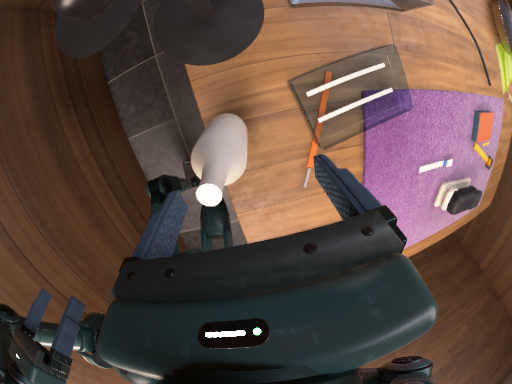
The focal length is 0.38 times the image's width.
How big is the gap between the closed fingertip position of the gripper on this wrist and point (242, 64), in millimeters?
353

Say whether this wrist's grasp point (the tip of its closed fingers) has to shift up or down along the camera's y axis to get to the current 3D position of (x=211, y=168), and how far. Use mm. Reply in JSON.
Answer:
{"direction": "up", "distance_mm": 23}

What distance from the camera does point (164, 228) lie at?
0.116 meters

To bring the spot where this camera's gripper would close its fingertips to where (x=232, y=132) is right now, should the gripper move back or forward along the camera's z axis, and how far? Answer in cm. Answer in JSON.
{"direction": "forward", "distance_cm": 14.9}

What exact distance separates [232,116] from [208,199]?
254 millimetres

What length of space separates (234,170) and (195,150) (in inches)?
2.68

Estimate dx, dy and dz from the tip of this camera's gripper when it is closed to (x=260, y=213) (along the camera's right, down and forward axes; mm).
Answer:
(21, 72, 435)

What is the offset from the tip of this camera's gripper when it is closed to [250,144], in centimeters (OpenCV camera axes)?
(-0.6, -11.1, 32.0)

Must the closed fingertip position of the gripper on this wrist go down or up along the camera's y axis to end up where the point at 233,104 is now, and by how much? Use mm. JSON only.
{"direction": "up", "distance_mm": 196}

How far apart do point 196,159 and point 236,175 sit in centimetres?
6.7

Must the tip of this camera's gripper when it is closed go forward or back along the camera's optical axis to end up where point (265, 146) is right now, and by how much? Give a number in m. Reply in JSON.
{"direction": "forward", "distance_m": 0.325}

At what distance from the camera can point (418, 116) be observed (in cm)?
42.3

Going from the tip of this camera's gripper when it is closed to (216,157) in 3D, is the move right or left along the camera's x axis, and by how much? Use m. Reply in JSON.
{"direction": "left", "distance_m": 0.047}

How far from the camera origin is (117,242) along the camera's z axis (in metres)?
0.865

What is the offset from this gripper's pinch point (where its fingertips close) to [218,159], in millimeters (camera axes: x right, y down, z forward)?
(-44, -37, 106)

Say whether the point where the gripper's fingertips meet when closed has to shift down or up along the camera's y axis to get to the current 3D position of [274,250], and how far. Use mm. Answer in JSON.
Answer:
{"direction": "down", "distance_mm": 26}

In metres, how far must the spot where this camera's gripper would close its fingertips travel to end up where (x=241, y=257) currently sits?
0.095

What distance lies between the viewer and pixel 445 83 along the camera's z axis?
363mm

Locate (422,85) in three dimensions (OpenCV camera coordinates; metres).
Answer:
(0.521, -0.333, 0.380)

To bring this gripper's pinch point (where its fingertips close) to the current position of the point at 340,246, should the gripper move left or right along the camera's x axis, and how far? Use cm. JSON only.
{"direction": "right", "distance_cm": 3.4}
